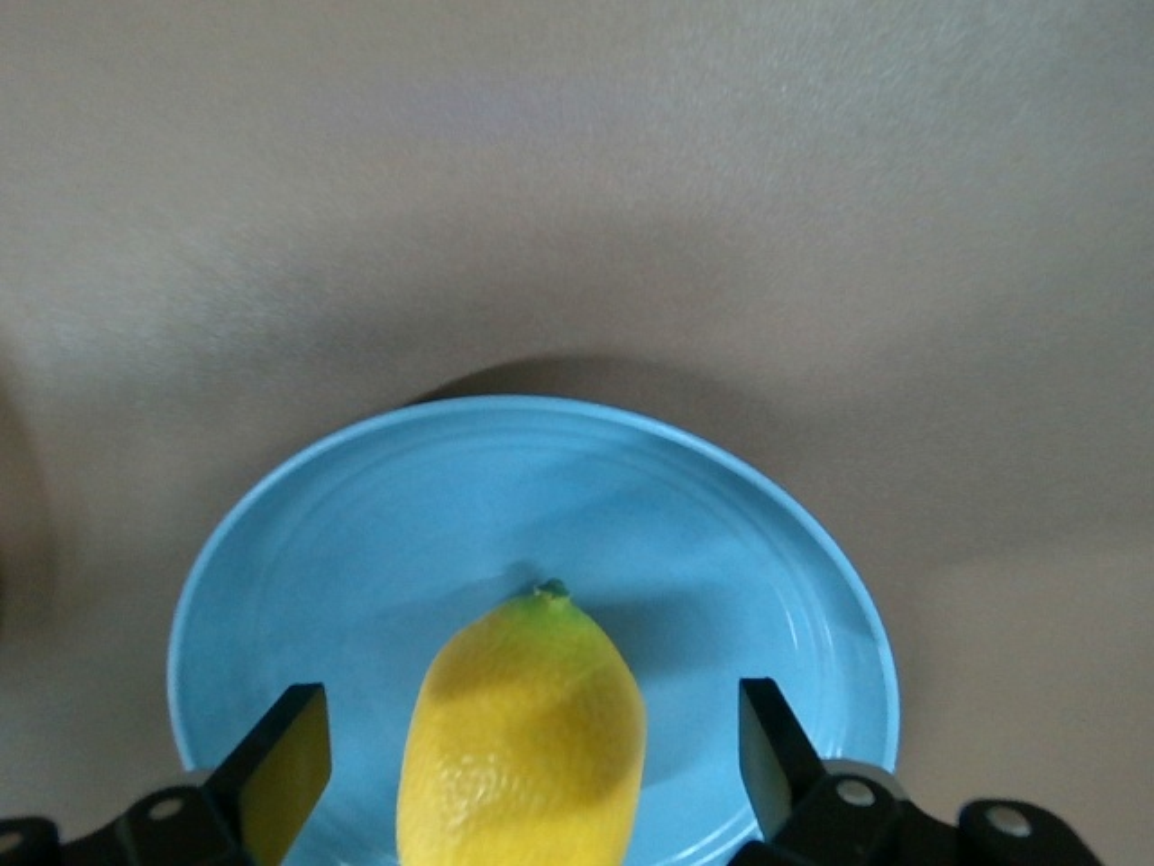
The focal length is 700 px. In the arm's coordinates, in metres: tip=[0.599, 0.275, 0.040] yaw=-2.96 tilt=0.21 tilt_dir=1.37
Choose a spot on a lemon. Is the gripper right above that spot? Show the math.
Lemon: at (527, 731)
Going straight down, the gripper lands at: (535, 690)
Gap right in the picture: about -0.001 m
Gap up in the picture: about -0.006 m
Picture right, in the arm's axes = (cos(yaw), sin(yaw)) = (cos(-2.96), sin(-2.96)) = (-0.984, -0.181)
Picture up, in the arm's axes = (-sin(yaw), cos(yaw)) = (0.181, -0.984)
Move = gap right * picture right + gap up * picture up = -0.001 * (-0.984, -0.181) + (-0.006) * (0.181, -0.984) = (0.000, 0.006) m
Target = tip + move = (0.599, 0.275) + (0.000, 0.006) = (0.599, 0.281) m
Distance to move = sqrt(0.000^2 + 0.006^2) = 0.006 m
Lined up (within 0.02 m)? 0.006 < 0.02, so yes
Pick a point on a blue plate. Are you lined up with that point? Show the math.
Blue plate: at (422, 515)
Going straight down, the gripper lands at: (535, 690)
Gap right in the picture: about -0.037 m
Gap up in the picture: about 0.026 m
Picture right, in the arm's axes = (cos(yaw), sin(yaw)) = (cos(-2.96), sin(-2.96)) = (-0.984, -0.181)
Picture up, in the arm's axes = (-sin(yaw), cos(yaw)) = (0.181, -0.984)
Move = gap right * picture right + gap up * picture up = -0.037 * (-0.984, -0.181) + 0.026 * (0.181, -0.984) = (0.041, -0.019) m
Target = tip + move = (0.599, 0.275) + (0.041, -0.019) = (0.640, 0.256) m
Distance to move = sqrt(0.041^2 + (-0.019)^2) = 0.045 m
Lined up (within 0.02 m)? 0.045 >= 0.02, so no
